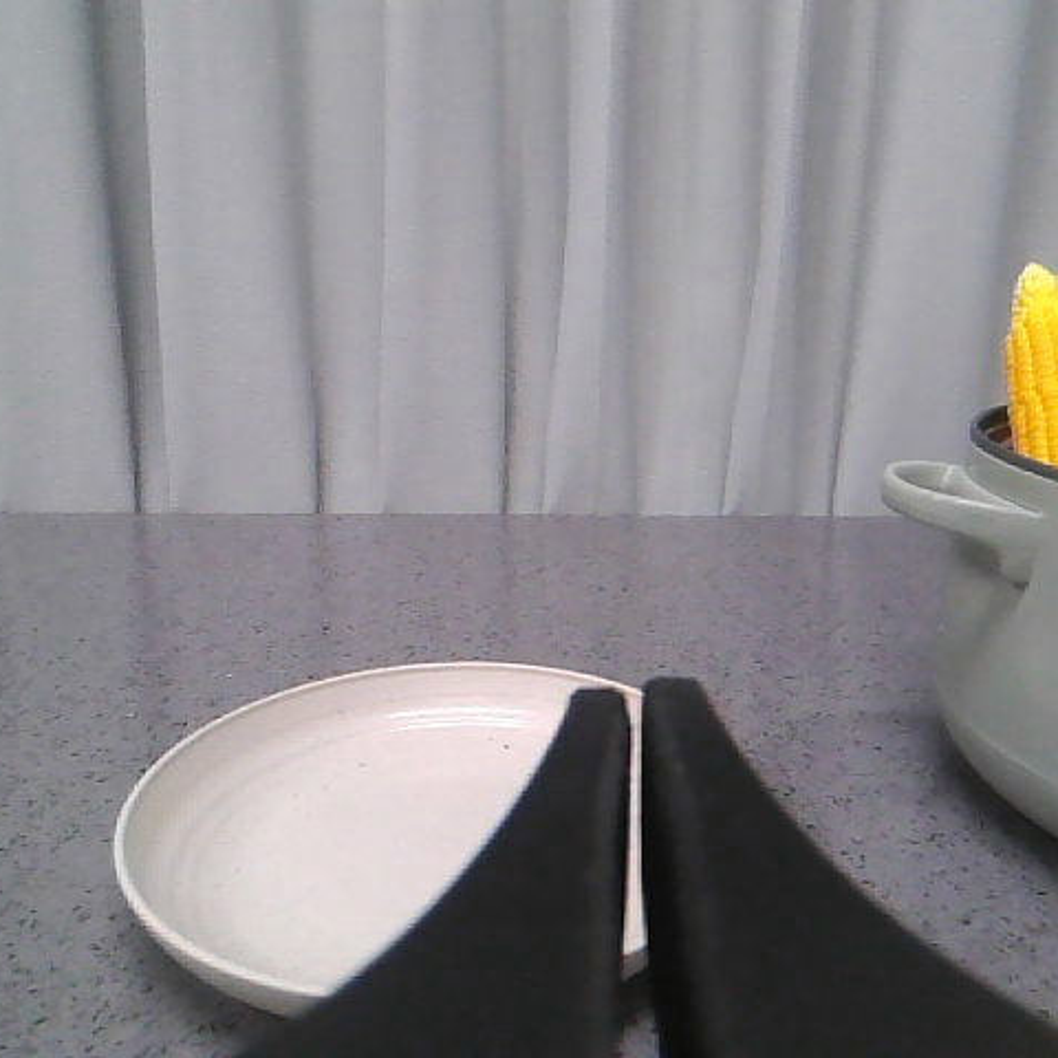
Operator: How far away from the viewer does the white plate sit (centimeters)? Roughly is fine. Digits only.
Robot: 35
